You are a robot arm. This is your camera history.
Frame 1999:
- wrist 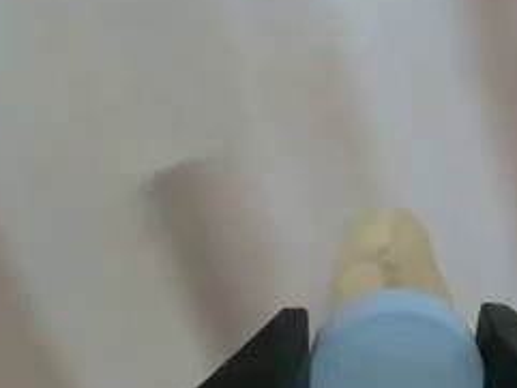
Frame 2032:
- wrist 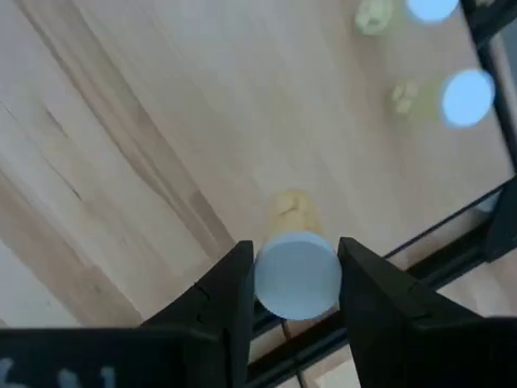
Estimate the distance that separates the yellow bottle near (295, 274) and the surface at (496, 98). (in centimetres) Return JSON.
{"answer_cm": 26}

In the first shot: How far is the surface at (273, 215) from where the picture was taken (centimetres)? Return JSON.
{"answer_cm": 26}

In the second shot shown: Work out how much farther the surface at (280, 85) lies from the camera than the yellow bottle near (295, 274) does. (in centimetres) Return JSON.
{"answer_cm": 11}

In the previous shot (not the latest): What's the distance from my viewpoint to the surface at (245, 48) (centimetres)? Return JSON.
{"answer_cm": 25}

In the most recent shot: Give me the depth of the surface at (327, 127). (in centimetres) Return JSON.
{"answer_cm": 22}

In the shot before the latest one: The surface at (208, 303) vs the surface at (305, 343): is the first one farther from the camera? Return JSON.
{"answer": true}

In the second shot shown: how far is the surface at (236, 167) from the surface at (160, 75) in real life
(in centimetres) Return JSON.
{"answer_cm": 7}

